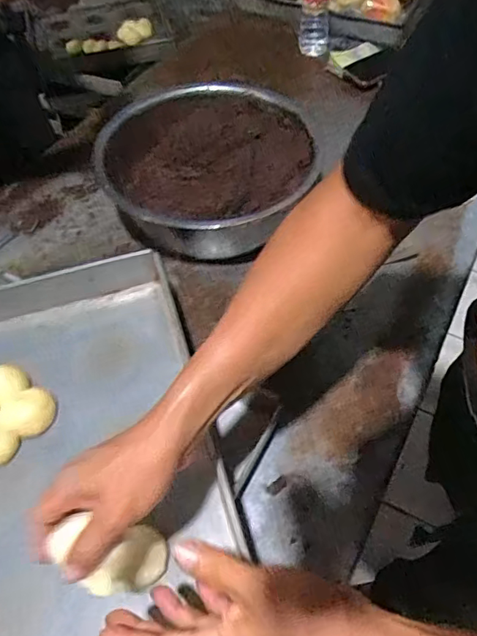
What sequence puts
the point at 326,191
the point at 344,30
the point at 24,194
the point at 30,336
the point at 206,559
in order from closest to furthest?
the point at 206,559, the point at 326,191, the point at 30,336, the point at 24,194, the point at 344,30

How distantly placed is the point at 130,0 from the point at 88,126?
1.30m

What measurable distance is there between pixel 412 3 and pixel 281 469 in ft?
3.86

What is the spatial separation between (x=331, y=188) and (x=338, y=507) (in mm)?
391

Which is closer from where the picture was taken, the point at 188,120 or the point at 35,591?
the point at 35,591

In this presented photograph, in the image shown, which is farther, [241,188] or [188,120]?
[188,120]

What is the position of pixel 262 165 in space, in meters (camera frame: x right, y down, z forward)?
(0.044, -0.236, 0.770)

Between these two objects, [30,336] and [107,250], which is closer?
[30,336]

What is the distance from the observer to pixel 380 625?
0.978 feet

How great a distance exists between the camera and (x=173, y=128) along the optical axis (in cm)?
84.3

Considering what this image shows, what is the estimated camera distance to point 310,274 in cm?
37.9

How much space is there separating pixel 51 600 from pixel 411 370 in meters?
0.49

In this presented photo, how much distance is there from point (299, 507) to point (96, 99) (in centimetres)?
158.7

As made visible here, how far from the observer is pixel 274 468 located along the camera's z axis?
60.0cm

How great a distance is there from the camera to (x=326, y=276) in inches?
15.10

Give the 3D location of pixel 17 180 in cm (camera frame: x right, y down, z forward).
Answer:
(-40.4, -25.7, 98.4)

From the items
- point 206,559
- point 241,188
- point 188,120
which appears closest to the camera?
point 206,559

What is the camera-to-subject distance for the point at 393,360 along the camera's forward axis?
2.193 ft

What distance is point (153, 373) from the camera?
645mm

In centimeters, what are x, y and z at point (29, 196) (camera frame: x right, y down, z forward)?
(-36.3, -21.5, 93.1)

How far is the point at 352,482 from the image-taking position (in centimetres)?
59.4

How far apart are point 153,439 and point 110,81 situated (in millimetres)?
1615

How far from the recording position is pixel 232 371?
1.254 feet
